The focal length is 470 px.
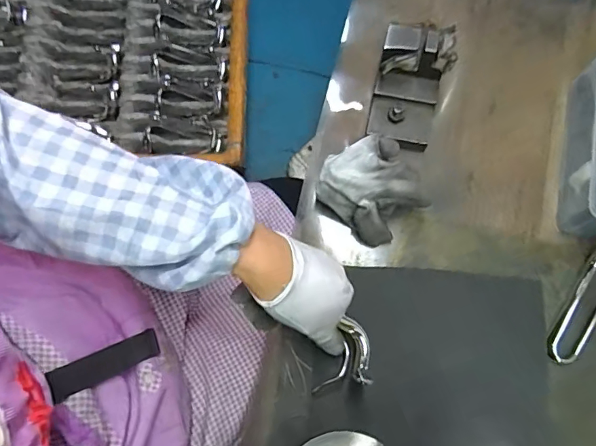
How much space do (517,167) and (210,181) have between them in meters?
0.313

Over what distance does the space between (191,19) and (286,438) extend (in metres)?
0.705

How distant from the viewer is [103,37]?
819 mm

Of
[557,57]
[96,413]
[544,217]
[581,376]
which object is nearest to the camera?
[96,413]

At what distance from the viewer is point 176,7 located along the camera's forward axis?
0.805 metres

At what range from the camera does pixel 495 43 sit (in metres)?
0.502

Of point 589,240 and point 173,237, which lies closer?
point 173,237

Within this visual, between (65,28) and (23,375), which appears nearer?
(23,375)

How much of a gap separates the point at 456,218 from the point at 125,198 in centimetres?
30.7

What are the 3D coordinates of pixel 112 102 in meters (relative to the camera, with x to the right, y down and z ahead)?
(-0.309, -0.200, 0.774)

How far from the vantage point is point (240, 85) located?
76.7 centimetres

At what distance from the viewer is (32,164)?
0.308 m

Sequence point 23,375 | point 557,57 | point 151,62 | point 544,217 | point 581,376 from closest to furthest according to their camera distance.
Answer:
1. point 23,375
2. point 581,376
3. point 544,217
4. point 557,57
5. point 151,62

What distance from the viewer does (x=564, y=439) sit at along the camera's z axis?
402mm

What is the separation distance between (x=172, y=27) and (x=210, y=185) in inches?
22.96

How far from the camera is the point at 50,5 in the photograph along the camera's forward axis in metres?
0.811

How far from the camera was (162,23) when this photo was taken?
2.641 feet

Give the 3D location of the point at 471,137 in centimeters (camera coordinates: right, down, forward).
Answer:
(17.5, -8.7, 47.0)

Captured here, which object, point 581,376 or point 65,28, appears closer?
point 581,376

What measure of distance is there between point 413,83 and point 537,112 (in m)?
0.140

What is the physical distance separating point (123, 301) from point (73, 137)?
0.173 metres

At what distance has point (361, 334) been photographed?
385mm

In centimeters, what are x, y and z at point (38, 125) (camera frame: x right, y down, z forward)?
(-17.7, -6.7, 31.7)
